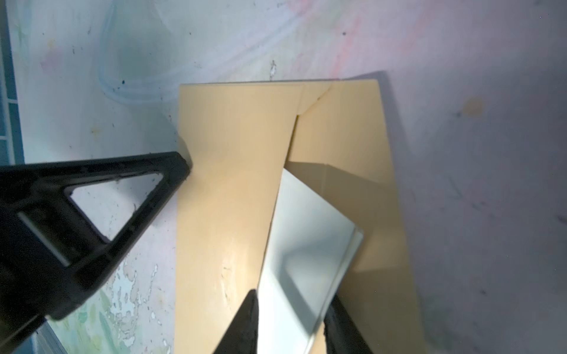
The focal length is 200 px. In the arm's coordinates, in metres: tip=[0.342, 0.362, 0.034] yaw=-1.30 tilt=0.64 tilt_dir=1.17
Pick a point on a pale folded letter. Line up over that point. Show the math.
Pale folded letter: at (303, 245)
Going straight down, the gripper lands at: (290, 294)
Error right in the image ≈ 0.006 m
Error up in the image ≈ 0.023 m
Image right, in the arm's axes = (cos(yaw), sin(yaw)) = (cos(-1.30), sin(-1.30)) = (0.267, -0.964)
Image up, in the arm's axes = (-sin(yaw), cos(yaw)) = (0.964, 0.267)
Move = error right × image right + error up × image up = 0.006 × (0.267, -0.964) + 0.023 × (0.964, 0.267) = (0.024, 0.000) m
Target = tip + move = (0.342, 0.362) + (0.024, 0.000) = (0.366, 0.362) m
Length of the move = √(0.024² + 0.000²) = 0.024 m
Already lined up (within 0.02 m)? 0.024 ≥ 0.02, so no
